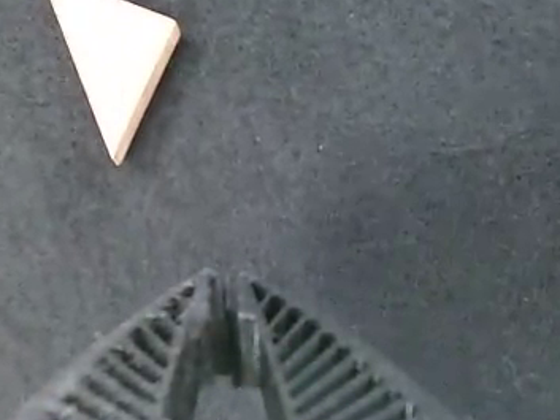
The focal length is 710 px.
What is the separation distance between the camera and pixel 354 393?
0.098 m

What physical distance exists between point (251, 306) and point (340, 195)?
0.051 m

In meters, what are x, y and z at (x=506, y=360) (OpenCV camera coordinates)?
(0.050, 0.033, 0.156)

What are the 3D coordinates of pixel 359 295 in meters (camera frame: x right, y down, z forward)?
(0.018, 0.019, 0.161)

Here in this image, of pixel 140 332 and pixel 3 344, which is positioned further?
pixel 3 344

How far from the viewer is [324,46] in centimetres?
16.9

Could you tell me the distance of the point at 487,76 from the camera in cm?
16.5

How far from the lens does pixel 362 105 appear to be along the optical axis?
0.166 metres

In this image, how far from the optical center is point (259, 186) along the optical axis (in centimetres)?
16.6

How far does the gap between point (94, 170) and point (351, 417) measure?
0.327 ft

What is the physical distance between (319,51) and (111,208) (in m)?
0.061

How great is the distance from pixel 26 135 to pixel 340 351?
103 millimetres

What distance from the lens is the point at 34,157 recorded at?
0.171 meters

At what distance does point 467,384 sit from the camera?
0.514 ft

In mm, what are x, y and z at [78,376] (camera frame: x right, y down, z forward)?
(-28, 23, 100)

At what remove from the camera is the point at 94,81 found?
16.4cm

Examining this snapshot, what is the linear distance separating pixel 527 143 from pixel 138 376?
0.105 meters

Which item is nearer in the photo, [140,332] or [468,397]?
[140,332]

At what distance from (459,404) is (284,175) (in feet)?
0.212

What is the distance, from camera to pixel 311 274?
0.162 metres
